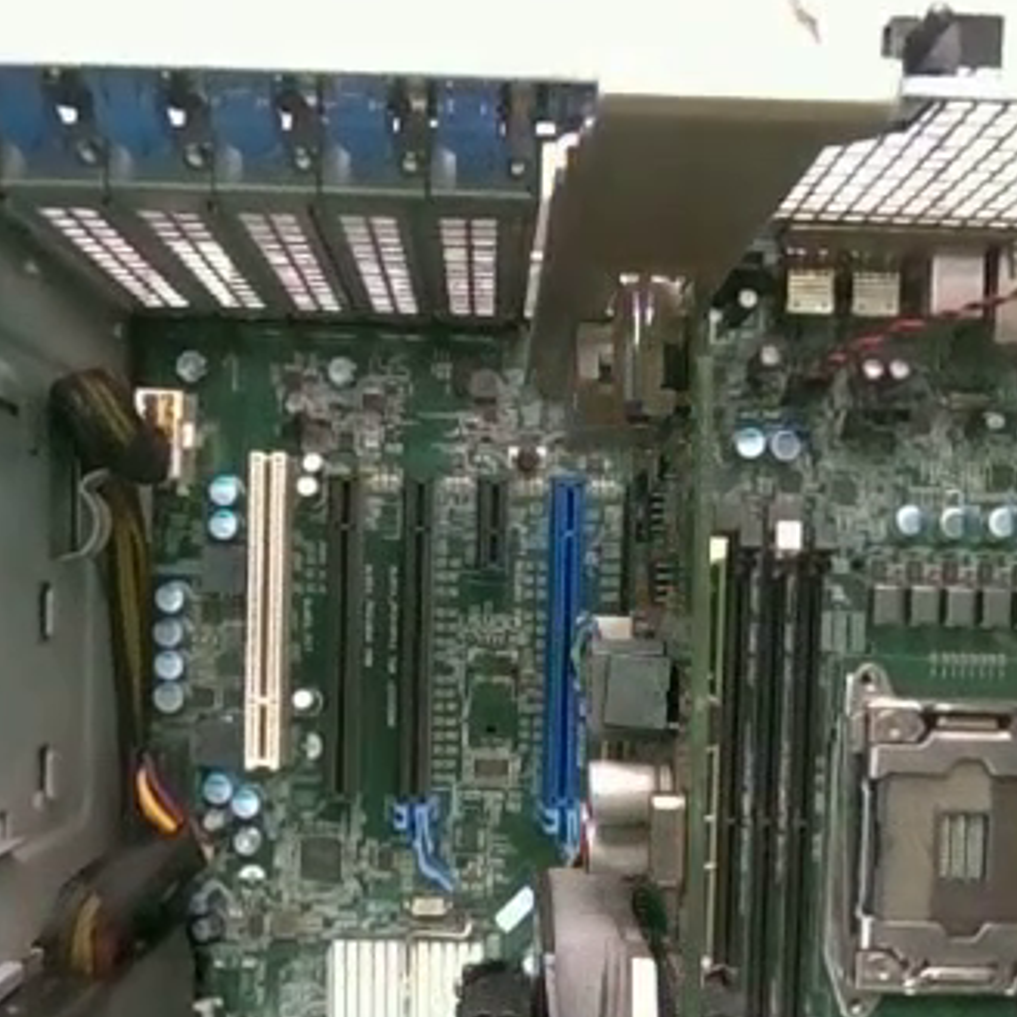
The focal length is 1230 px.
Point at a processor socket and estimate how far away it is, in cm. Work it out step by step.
Position in the image: (959, 875)
Edges: (958, 992), (963, 701)
Apparent size = sqrt((963 - 958)^2 + (992 - 701)^2) = 291 px
Physical size: about 8.3 cm
Depth = focal length * physical size / apparent size = 1230 * 8.3 / 291 = 35.1 cm
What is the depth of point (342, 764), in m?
0.334
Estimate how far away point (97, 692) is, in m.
0.320
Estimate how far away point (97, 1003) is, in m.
0.257
